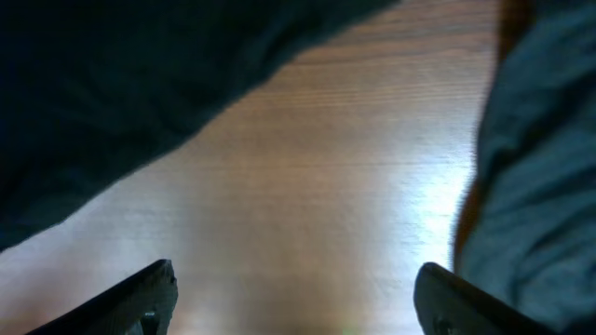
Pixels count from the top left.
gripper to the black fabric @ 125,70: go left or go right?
left
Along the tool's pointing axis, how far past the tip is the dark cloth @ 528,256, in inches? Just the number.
4.1
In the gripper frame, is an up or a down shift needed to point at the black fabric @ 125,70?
up
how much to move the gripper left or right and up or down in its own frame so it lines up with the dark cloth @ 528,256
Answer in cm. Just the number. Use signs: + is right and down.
(17.2, 8.2)
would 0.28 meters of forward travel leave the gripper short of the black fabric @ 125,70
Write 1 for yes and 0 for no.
0
